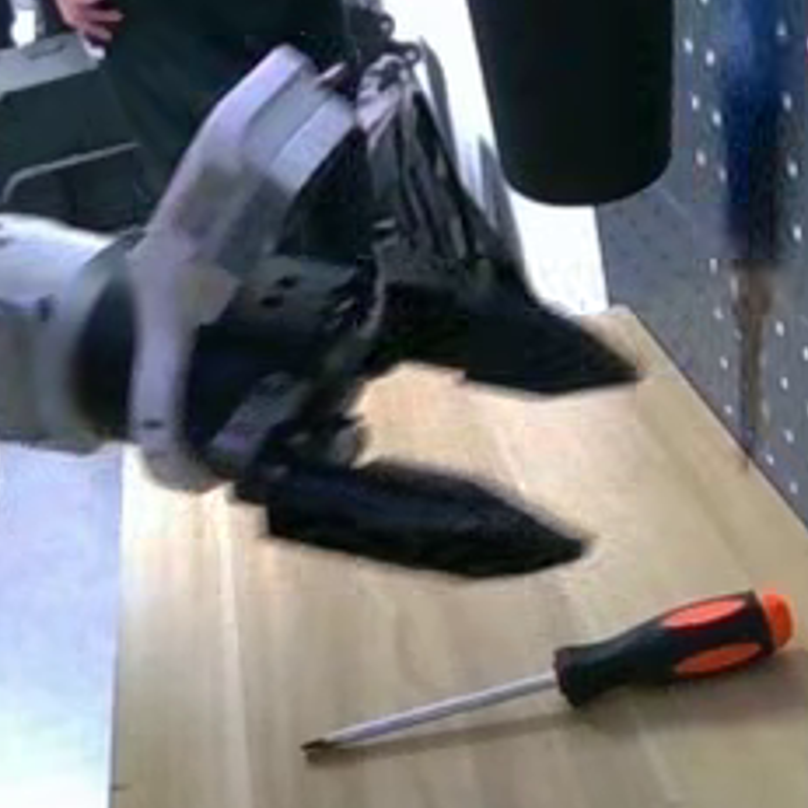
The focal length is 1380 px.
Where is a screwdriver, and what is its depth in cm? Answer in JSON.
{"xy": [718, 634], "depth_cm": 48.5}
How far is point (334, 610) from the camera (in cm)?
57.2
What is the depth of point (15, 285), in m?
0.368
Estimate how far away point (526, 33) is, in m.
0.447
